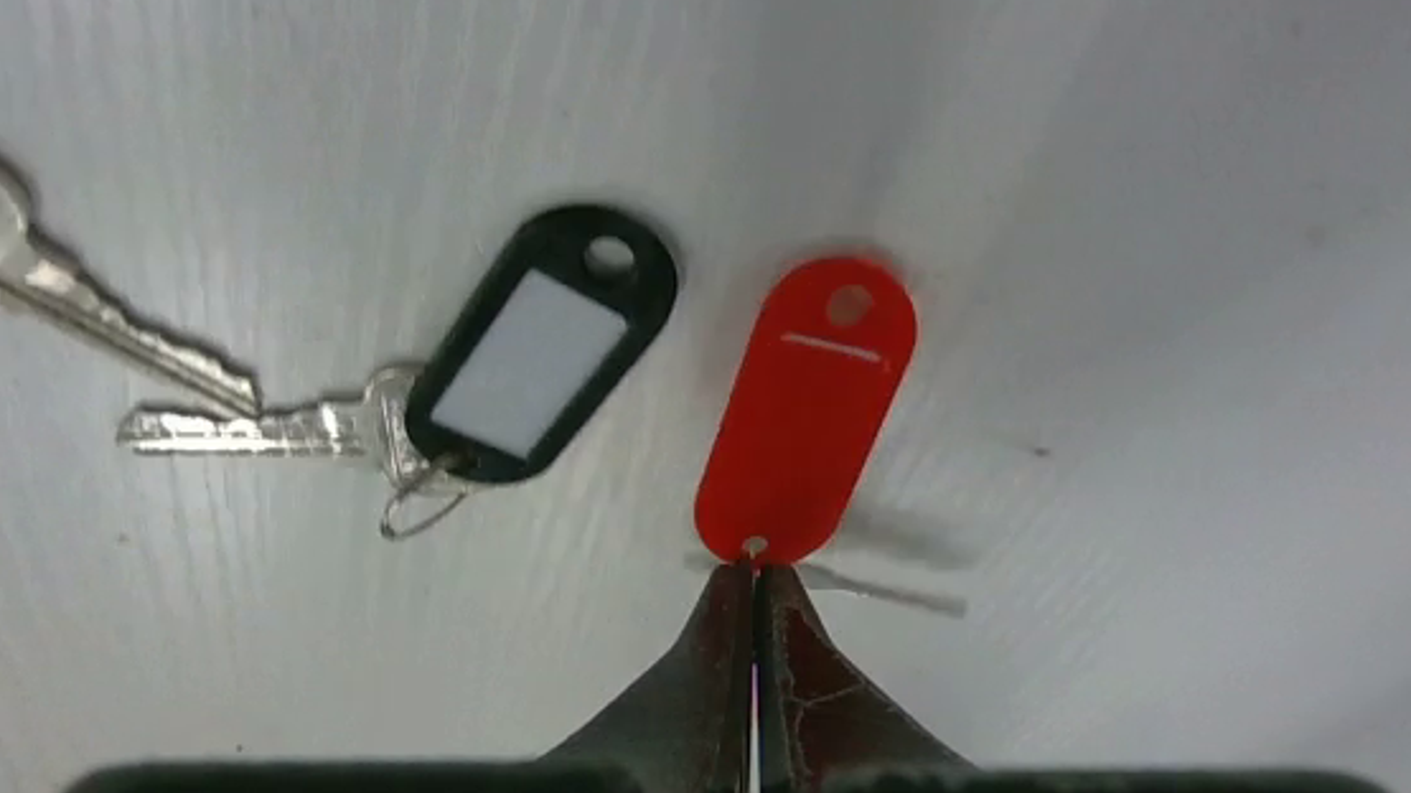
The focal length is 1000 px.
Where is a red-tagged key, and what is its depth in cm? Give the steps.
Position in the image: (807, 405)
Edges: (732, 385), (875, 437)
Size in the image = √((875 − 732)² + (437 − 385)²) = 152 px
Real size ≈ 2.2 cm
Depth = focal length × real size ÷ size in the image = 1000 × 2.2 ÷ 152 = 14.5 cm
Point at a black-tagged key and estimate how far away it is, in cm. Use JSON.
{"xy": [545, 346], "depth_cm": 12.8}
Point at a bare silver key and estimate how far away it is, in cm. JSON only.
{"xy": [31, 265], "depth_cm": 11.2}
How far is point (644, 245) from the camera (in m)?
0.119
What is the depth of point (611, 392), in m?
0.141
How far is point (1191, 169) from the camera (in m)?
0.123
